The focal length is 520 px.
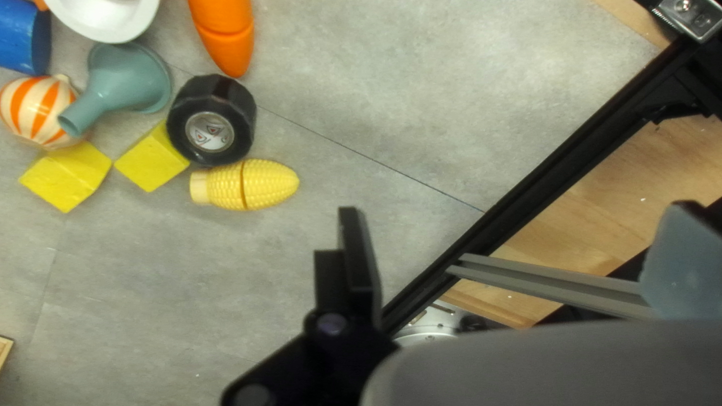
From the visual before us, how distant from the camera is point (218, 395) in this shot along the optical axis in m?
0.620

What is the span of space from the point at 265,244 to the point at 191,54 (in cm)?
17.8

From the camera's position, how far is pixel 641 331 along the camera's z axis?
0.084m

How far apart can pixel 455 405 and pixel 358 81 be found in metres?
0.292

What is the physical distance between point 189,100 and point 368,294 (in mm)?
244

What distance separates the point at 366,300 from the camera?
111 mm

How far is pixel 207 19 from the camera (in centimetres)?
28.0

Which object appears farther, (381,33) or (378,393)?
(381,33)

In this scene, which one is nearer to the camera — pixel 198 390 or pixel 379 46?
pixel 379 46

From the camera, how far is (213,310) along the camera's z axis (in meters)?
0.505

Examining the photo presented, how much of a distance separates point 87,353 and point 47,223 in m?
0.206

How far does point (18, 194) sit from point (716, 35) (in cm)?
49.0

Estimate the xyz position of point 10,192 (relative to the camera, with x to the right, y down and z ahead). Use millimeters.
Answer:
(-281, -9, 394)

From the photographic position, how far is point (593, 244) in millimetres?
447

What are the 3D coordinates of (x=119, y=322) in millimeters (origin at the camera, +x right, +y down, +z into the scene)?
(-250, 124, 514)

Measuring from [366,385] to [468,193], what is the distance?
34.5 centimetres

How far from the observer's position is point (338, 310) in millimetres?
110

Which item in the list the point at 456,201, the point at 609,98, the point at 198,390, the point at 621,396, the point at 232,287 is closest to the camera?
the point at 621,396

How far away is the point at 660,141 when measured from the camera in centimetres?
38.1

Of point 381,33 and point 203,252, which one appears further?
point 203,252

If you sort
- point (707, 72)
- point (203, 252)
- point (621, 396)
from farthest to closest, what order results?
point (203, 252), point (707, 72), point (621, 396)

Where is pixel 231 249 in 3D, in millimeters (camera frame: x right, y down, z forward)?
(-114, 41, 446)

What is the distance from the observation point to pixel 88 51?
319 mm
